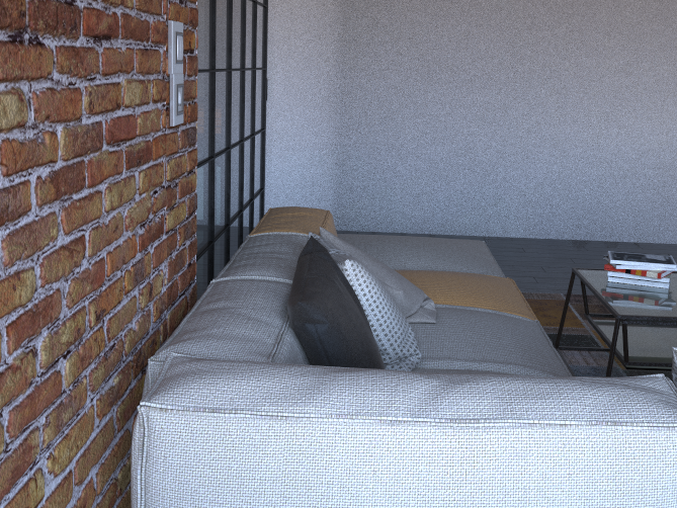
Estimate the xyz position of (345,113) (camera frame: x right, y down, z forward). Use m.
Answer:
(0.05, -1.04, 6.62)

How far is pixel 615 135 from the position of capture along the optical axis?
656 centimetres

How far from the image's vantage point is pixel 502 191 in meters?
6.68

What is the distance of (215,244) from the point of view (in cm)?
415

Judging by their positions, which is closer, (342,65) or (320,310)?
(320,310)

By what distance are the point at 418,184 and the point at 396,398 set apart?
5.14m

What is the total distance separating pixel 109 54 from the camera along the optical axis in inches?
68.8

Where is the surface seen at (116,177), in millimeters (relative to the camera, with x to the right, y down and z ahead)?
(-447, -156, 1853)

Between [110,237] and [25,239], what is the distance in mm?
433

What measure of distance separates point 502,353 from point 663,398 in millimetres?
1030

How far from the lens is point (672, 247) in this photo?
656 centimetres

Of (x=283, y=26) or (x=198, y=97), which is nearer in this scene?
(x=198, y=97)

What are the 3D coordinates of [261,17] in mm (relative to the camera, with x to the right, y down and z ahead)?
(-457, -1412, 5369)

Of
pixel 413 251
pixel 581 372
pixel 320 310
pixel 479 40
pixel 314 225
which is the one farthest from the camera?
pixel 479 40

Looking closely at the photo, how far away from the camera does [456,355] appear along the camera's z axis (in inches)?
104

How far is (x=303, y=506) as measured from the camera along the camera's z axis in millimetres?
1597

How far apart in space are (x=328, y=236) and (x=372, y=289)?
0.66 meters

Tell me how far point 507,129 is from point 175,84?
4672 millimetres

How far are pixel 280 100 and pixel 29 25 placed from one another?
17.5ft

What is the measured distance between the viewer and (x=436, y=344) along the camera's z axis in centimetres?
272

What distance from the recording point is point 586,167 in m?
6.61

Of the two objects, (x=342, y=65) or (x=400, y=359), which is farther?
(x=342, y=65)

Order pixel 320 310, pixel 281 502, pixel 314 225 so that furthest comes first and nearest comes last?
pixel 314 225, pixel 320 310, pixel 281 502
